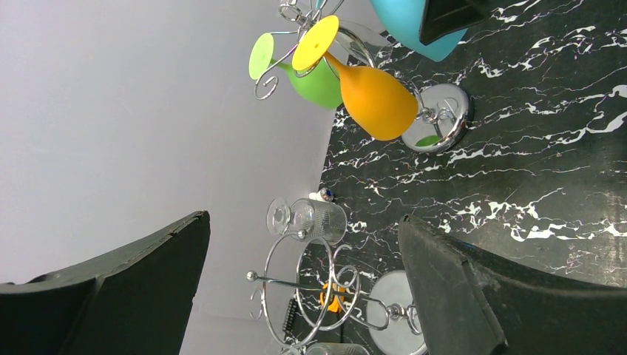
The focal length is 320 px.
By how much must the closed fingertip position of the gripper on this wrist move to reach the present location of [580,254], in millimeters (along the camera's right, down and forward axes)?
(337, 73, 237)

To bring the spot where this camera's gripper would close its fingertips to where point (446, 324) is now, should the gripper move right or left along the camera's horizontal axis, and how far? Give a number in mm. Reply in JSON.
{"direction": "right", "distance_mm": 45}

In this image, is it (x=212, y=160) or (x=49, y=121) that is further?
(x=212, y=160)

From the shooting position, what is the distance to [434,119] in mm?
603

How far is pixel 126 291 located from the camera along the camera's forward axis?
0.269ft

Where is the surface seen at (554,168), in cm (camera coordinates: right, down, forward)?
(34.2, -1.7, 43.7)

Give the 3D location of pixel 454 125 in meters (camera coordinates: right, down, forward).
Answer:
(0.262, -0.098, 0.567)

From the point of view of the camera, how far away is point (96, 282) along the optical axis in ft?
0.232

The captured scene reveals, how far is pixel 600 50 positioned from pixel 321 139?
59.2 cm

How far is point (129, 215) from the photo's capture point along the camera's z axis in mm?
617

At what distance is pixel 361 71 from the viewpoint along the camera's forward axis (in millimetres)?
410

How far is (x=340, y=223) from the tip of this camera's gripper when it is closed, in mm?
361

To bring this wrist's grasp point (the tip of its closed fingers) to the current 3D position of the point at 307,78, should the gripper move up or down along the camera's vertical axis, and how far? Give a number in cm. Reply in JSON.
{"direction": "up", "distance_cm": 18.8}

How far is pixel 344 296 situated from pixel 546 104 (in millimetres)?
494

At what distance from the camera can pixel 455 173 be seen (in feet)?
1.827

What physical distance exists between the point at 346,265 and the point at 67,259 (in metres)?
0.528

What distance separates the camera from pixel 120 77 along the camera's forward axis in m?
0.623

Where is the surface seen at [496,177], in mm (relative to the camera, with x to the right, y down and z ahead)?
(296, -4, 498)

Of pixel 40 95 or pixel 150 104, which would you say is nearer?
pixel 40 95

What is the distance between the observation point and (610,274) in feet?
1.183

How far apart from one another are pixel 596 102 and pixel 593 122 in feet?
0.096

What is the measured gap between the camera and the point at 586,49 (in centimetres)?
45.4

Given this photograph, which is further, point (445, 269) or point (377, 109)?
point (377, 109)

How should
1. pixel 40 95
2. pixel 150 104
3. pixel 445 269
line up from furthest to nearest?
pixel 150 104 > pixel 40 95 > pixel 445 269

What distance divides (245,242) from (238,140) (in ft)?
0.789

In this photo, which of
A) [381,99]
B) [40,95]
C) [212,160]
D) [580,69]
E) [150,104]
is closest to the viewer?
[381,99]

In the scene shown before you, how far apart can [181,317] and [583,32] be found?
0.631m
